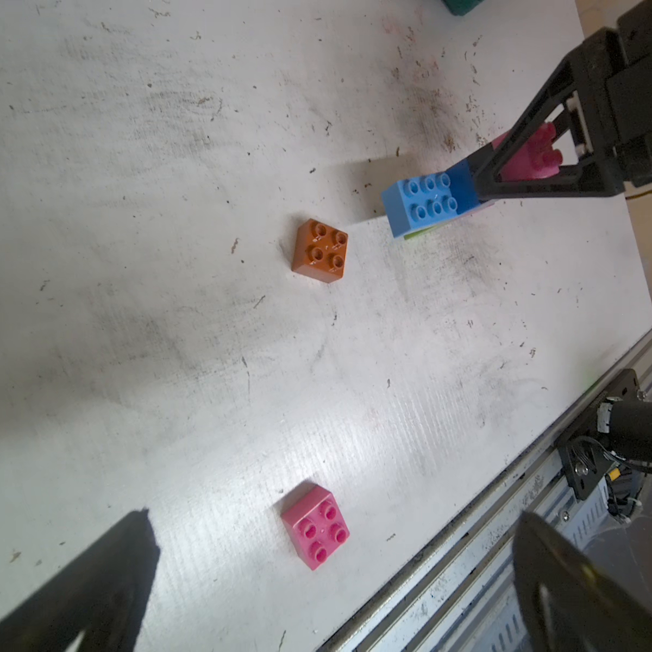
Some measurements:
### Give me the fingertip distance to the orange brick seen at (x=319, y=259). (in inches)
about 6.9in

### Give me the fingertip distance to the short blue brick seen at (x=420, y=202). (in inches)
about 8.2in

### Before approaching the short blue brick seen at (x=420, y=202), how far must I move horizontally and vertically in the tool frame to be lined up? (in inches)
2.3in right, 1.8in up

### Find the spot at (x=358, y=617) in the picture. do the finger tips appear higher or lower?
higher

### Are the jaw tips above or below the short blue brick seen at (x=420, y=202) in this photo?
below

